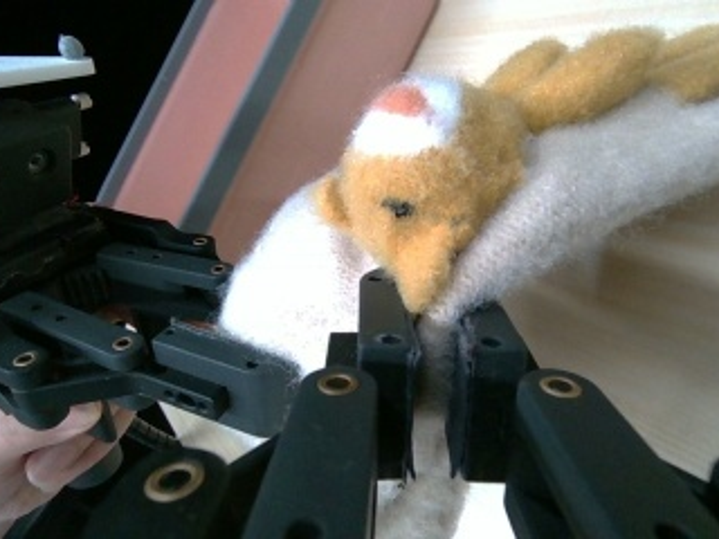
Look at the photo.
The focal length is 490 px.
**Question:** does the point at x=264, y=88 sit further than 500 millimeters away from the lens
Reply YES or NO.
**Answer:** NO

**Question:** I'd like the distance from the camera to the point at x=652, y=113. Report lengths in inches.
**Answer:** 3.7 inches

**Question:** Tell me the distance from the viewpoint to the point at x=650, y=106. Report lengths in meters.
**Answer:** 0.096 meters

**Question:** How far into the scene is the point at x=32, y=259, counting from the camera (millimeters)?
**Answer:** 159 millimeters

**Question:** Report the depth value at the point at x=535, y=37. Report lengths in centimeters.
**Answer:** 24.5 centimeters

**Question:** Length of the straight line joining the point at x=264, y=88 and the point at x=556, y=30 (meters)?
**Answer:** 0.148 meters

